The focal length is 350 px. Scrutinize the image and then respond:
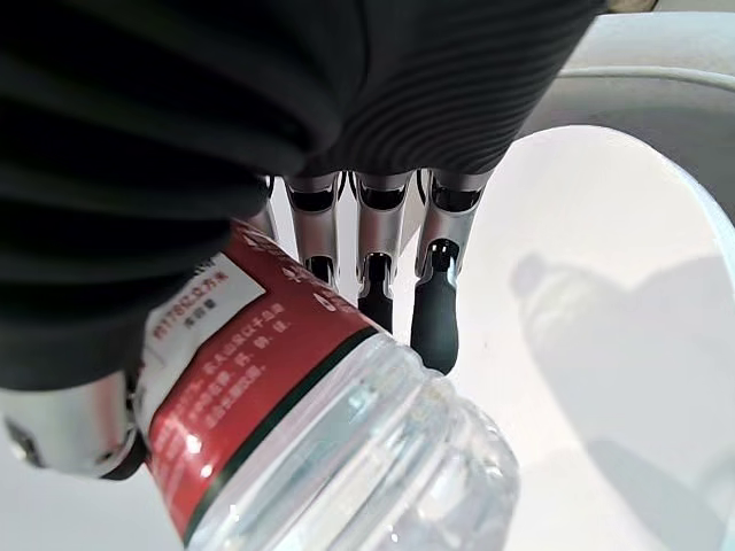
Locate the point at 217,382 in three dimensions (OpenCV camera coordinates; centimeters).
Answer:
(-2.7, 1.8, 6.7)

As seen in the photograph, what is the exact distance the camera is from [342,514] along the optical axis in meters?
0.064

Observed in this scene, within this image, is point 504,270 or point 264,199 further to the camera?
point 504,270

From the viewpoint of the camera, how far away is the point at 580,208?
9.76 inches

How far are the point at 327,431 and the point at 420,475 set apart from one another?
0.064 ft

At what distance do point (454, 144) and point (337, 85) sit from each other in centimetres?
3.2

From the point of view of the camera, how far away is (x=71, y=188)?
41mm

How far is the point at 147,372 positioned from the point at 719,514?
21.9 cm

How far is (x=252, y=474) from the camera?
0.237 feet

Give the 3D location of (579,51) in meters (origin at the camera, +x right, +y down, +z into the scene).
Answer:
(0.208, -0.224, 0.324)

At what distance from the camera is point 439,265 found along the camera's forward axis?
131 mm

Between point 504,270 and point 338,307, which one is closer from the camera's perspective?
point 338,307

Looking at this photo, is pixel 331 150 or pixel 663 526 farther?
pixel 663 526

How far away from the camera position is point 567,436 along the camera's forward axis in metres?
0.201

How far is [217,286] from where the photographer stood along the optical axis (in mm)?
75

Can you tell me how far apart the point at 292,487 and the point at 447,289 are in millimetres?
84

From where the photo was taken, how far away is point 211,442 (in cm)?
6.8

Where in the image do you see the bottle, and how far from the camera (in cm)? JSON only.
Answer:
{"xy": [346, 436], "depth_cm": 6.5}
